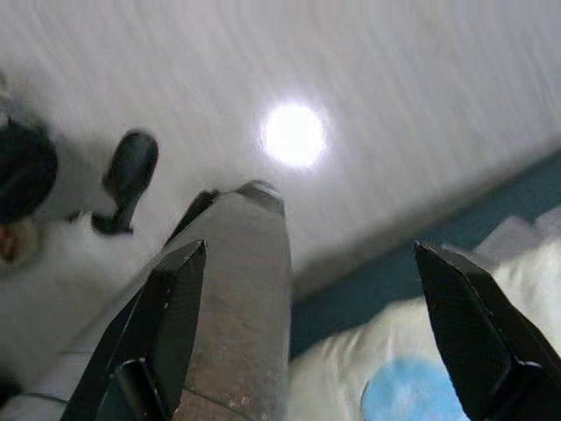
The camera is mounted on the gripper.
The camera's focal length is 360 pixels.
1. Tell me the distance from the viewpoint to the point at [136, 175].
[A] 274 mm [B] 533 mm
[B]
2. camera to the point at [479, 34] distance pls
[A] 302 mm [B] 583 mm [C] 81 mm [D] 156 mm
[B]
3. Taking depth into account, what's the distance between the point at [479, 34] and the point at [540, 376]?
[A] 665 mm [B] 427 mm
[A]
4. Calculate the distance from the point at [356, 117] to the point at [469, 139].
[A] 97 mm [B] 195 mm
[B]
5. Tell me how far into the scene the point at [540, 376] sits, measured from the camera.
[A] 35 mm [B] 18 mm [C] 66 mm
[C]
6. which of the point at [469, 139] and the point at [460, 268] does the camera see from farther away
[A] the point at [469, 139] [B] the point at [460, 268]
[A]
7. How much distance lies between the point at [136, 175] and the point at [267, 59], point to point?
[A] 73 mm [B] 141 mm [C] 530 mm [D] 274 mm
[D]
